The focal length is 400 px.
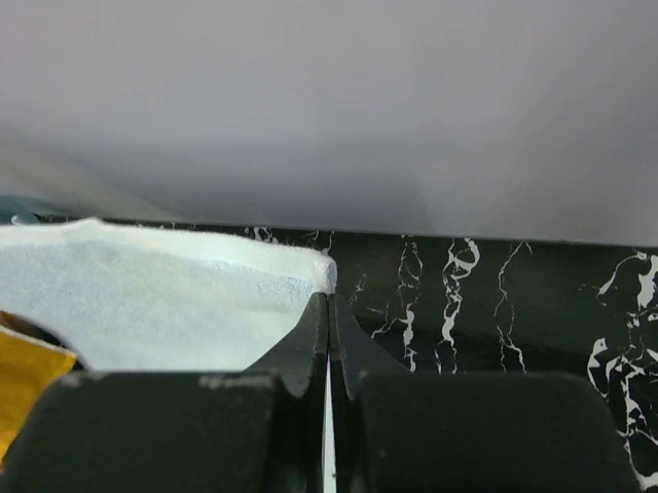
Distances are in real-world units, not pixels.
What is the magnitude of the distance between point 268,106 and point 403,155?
82 mm

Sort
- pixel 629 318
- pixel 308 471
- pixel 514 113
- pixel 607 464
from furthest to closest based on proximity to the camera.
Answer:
pixel 629 318, pixel 514 113, pixel 308 471, pixel 607 464

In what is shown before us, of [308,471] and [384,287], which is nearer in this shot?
[308,471]

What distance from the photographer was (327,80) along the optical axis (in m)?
0.19

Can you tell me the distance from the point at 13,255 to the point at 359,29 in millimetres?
203

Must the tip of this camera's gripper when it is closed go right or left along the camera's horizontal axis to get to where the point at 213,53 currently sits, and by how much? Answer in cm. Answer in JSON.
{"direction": "left", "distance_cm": 5.3}

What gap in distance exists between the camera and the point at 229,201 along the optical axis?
1.298 feet

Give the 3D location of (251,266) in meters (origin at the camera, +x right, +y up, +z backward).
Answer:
(-0.033, -0.006, -0.165)

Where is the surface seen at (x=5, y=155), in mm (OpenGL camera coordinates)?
(-326, 95, -397)

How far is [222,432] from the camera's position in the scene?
3.1 centimetres

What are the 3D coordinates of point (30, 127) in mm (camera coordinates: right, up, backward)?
(-239, 97, -314)

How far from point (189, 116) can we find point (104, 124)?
0.268 ft

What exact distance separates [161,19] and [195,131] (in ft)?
0.33

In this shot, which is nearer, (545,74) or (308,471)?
(308,471)

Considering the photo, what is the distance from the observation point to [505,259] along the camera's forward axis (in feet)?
1.08

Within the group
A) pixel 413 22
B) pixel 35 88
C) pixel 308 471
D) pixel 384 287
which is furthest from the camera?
pixel 384 287

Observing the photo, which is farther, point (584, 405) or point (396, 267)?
point (396, 267)

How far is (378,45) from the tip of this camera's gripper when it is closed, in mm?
103

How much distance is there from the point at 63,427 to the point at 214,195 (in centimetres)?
37.1

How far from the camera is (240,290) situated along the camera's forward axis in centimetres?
16.9

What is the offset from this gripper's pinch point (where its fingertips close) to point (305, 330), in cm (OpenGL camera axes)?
(-0.5, -0.2, 4.3)

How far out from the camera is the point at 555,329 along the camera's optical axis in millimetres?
297

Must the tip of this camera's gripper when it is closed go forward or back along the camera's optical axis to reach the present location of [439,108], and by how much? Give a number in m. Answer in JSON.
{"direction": "forward", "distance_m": 0.039}

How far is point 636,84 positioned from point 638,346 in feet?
0.66

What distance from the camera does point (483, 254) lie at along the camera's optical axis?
33.8 cm

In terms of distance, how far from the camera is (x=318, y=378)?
0.247ft

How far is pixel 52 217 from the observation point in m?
0.64
